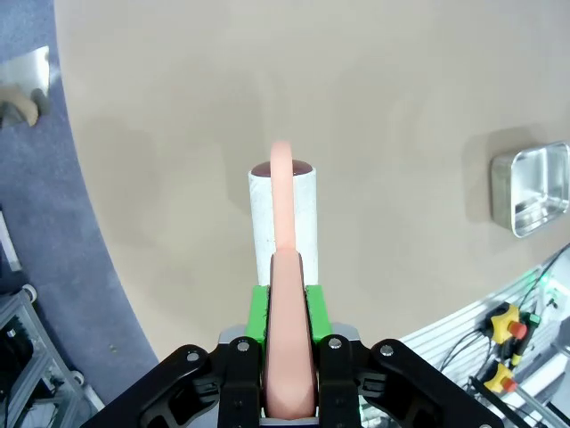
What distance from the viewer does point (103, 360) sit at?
1.19 meters

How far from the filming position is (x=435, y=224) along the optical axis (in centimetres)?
41.4

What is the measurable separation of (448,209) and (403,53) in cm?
21.9

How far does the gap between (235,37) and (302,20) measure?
0.08m

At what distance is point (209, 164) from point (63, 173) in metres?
0.99

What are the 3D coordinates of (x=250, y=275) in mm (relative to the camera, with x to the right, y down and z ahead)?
(-39, 66, 375)

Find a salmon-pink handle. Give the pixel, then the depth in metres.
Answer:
(289, 358), 0.102 metres

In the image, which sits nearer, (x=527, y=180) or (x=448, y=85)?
(x=448, y=85)

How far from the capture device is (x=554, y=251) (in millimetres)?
502

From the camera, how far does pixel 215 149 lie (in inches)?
13.18

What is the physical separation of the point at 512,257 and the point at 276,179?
52.2 centimetres

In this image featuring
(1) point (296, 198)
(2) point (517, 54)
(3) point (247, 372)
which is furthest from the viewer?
(2) point (517, 54)

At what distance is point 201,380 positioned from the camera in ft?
0.31

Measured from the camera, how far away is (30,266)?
3.389 ft

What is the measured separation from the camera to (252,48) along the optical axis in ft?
1.04

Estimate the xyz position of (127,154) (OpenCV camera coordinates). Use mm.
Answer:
(-168, -69, 316)

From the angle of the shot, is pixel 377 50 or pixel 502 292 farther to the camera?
pixel 502 292

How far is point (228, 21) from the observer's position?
304 mm
